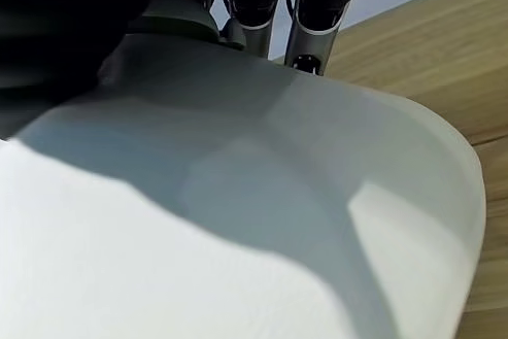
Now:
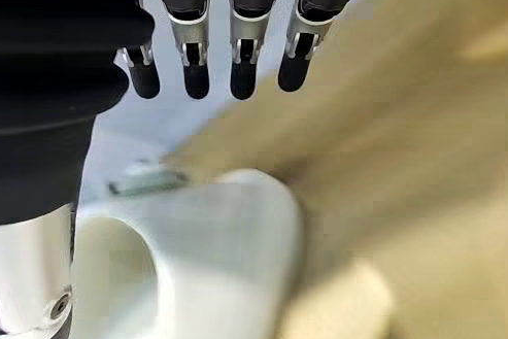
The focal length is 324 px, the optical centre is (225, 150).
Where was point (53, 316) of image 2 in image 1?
moved
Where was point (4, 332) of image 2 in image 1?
moved
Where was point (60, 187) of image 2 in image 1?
on the gripper
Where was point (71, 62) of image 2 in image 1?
on the gripper
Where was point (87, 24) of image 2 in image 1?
on the gripper
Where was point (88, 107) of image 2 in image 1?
on the gripper
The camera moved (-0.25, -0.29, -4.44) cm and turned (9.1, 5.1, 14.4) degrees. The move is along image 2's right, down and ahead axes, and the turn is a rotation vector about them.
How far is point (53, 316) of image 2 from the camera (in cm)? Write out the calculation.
In image 1: it moved, so can't triangulate
Depth ≈ 8.1 cm
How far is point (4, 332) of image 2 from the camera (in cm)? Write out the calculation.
In image 1: it moved, so can't triangulate
Depth ≈ 7.5 cm
